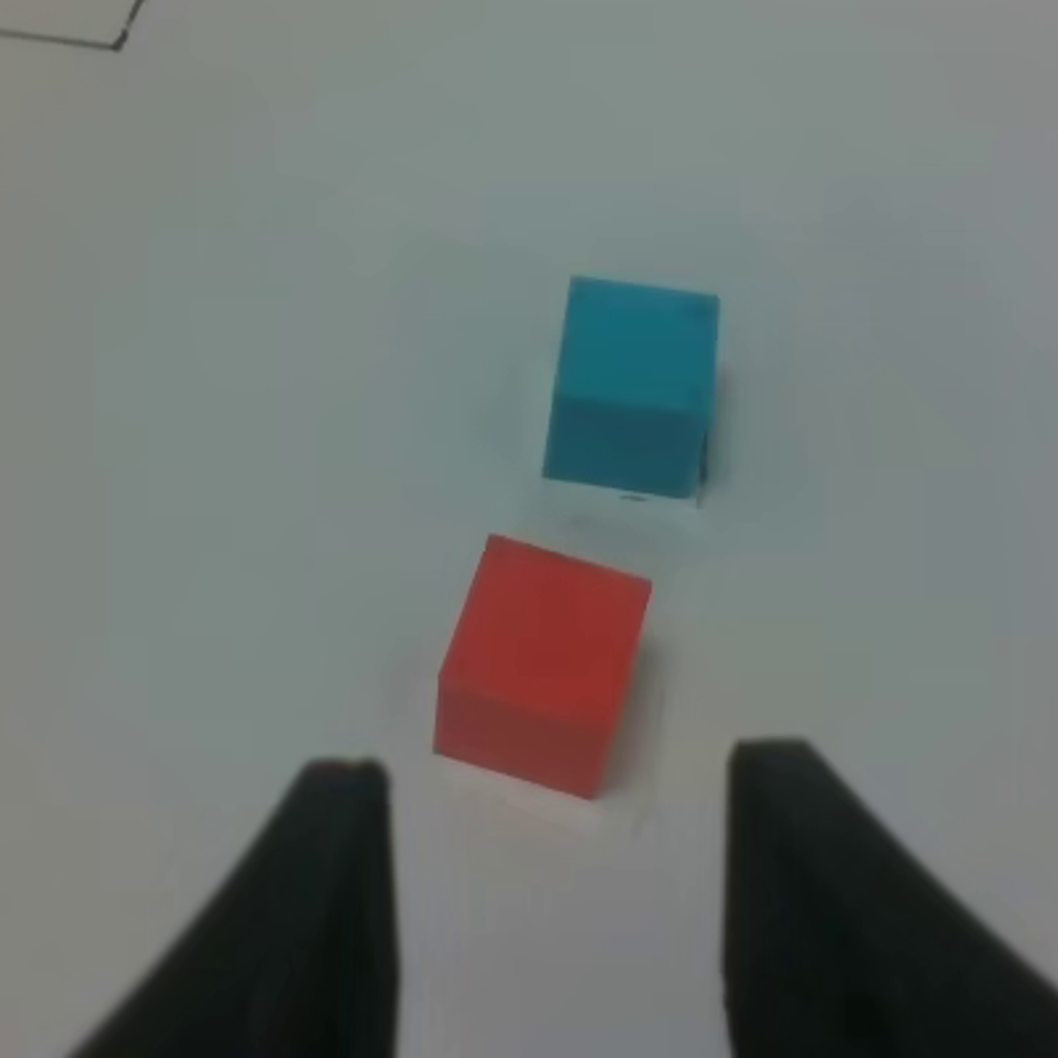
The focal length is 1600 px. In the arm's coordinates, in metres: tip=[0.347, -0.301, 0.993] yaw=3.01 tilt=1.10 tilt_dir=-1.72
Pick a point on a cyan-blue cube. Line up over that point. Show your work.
Cyan-blue cube: at (631, 381)
Going straight down, the gripper lands: below the image
Offset right in the image ≈ 0.048 m
Offset up in the image ≈ 0.218 m
Image right, in the arm's axes = (cos(yaw), sin(yaw)) = (cos(3.01), sin(3.01)) = (-0.991, 0.131)
Image up, in the arm's axes = (-sin(yaw), cos(yaw)) = (-0.131, -0.991)
Move = offset right · image right + offset up · image up = 0.048 · (-0.991, 0.131) + 0.218 · (-0.131, -0.991) = (-0.076, -0.210) m
Target = tip + move = (0.347, -0.301) + (-0.076, -0.210) = (0.271, -0.511) m
Distance to move = √((-0.076)² + (-0.210)²) = 0.223 m
Lined up before the move (within 0.02 m)? 0.223 ≥ 0.02, so no
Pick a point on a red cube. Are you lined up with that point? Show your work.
Red cube: at (547, 666)
Going straight down, the gripper lands: below the image
Offset right in the image ≈ 0.023 m
Offset up in the image ≈ 0.138 m
Image right, in the arm's axes = (cos(yaw), sin(yaw)) = (cos(3.01), sin(3.01)) = (-0.991, 0.131)
Image up, in the arm's axes = (-sin(yaw), cos(yaw)) = (-0.131, -0.991)
Move = offset right · image right + offset up · image up = 0.023 · (-0.991, 0.131) + 0.138 · (-0.131, -0.991) = (-0.041, -0.134) m
Target = tip + move = (0.347, -0.301) + (-0.041, -0.134) = (0.306, -0.435) m
Distance to move = √((-0.041)² + (-0.134)²) = 0.140 m
Lined up (within 0.02 m)? 0.140 ≥ 0.02, so no
